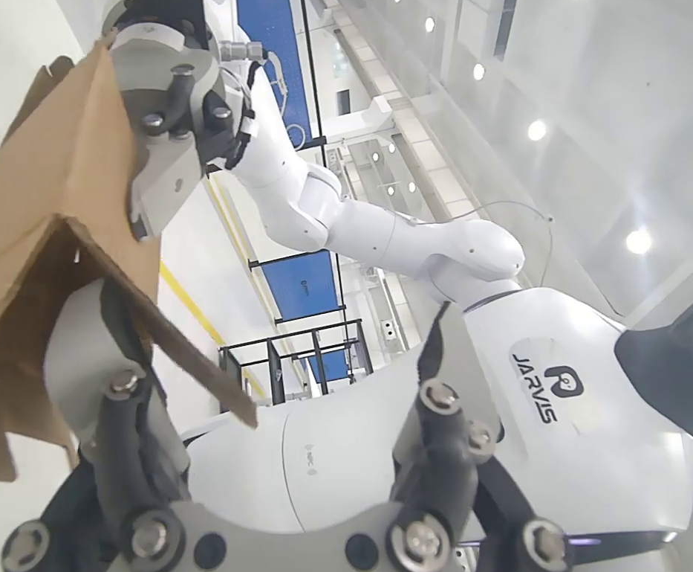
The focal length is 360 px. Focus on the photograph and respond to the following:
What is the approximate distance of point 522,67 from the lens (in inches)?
166.60

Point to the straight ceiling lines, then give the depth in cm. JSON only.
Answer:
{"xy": [510, 6], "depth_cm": 429.3}

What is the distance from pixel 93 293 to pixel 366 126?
6.415 metres

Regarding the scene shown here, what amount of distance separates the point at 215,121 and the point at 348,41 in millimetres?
6949

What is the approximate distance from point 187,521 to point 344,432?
444 millimetres

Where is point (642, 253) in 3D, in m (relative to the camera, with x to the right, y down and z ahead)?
(2.823, -0.311, 3.692)

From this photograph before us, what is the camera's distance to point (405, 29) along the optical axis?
5703 mm

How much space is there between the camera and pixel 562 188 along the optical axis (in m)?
4.306

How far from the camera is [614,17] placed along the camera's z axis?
324.9cm

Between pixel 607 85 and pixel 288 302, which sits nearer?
pixel 607 85

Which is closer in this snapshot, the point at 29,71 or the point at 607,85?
the point at 29,71

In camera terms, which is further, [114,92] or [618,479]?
[618,479]

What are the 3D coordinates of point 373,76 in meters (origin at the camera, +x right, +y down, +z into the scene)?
(0.446, -3.396, 5.965)

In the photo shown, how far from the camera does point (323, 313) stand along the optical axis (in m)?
5.159

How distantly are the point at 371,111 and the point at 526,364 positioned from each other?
6308 mm

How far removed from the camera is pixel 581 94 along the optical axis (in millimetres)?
3766

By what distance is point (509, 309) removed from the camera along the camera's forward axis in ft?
1.490

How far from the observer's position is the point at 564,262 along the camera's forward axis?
451.3 cm
